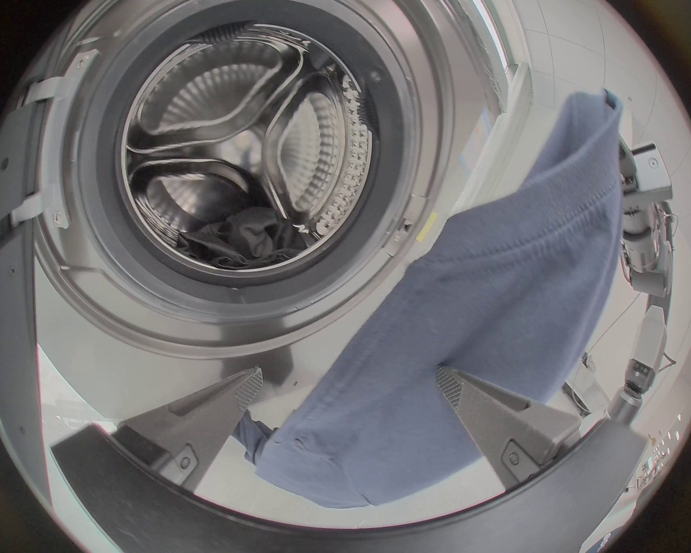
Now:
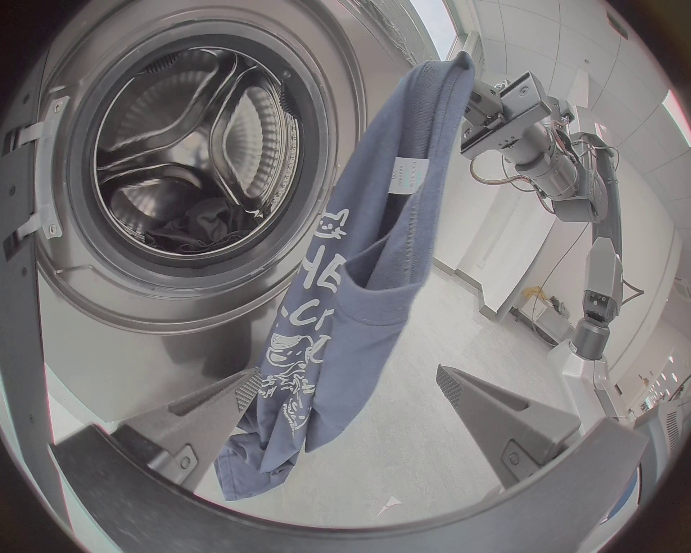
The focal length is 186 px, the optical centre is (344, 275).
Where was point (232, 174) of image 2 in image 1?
[283, 183]
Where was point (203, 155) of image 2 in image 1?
[254, 157]
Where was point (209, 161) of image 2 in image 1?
[261, 165]
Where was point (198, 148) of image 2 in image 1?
[249, 148]
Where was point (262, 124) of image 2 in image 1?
[321, 135]
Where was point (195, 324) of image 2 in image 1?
[222, 351]
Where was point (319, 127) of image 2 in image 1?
[404, 148]
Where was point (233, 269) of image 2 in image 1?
[276, 298]
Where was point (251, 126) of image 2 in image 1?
[306, 135]
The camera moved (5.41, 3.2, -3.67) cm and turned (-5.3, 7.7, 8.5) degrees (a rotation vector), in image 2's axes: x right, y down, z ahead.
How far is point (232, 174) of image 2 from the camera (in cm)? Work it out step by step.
In image 1: (283, 183)
Lens distortion: too large to triangulate
Depth by eye ≈ 39.2 cm
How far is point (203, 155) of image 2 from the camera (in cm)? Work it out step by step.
In image 1: (254, 157)
Lens distortion: too large to triangulate
Depth by eye ≈ 31.0 cm
